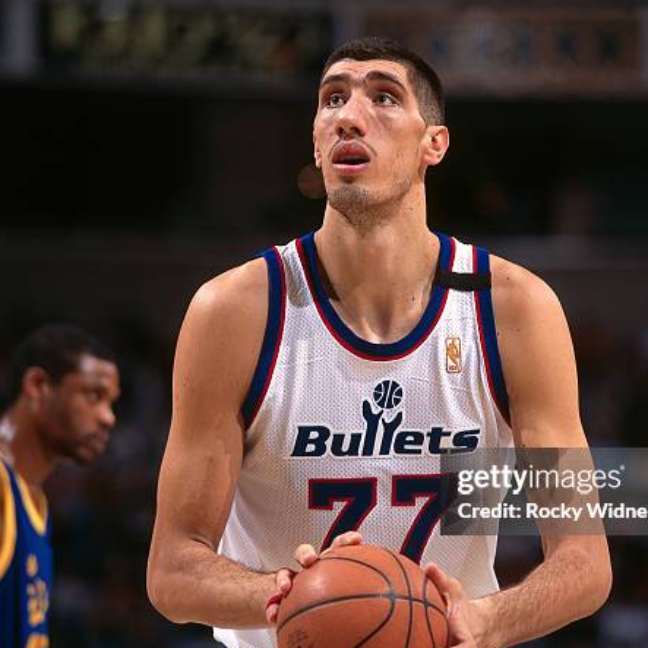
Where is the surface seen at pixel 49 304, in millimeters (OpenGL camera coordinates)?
(-2183, 151, -24862)

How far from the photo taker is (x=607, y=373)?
22.3 m

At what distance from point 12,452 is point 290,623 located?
3398 mm

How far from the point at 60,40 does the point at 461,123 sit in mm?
5605

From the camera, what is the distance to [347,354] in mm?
6668

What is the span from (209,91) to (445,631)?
63.0 ft

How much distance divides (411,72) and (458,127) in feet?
69.3

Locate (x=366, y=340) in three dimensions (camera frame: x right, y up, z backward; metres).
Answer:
(0.09, -0.03, -6.70)

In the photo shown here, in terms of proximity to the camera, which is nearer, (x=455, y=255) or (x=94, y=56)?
(x=455, y=255)

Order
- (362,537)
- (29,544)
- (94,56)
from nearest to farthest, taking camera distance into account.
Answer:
(362,537) → (29,544) → (94,56)

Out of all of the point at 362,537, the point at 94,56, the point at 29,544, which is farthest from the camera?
the point at 94,56

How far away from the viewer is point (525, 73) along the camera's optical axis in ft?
78.5

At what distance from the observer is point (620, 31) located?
23.9 metres

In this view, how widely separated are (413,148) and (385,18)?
16.8 metres

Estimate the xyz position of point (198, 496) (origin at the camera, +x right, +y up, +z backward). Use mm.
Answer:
(-254, -349, -6327)

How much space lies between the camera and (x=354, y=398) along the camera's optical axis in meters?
6.66

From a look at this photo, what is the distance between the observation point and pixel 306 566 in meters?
5.70

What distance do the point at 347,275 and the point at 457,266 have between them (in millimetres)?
258

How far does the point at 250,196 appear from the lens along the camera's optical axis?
27.1 metres

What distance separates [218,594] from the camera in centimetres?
605

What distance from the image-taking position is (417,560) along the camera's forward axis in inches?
263

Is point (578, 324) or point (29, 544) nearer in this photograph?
point (29, 544)

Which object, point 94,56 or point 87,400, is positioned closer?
point 87,400
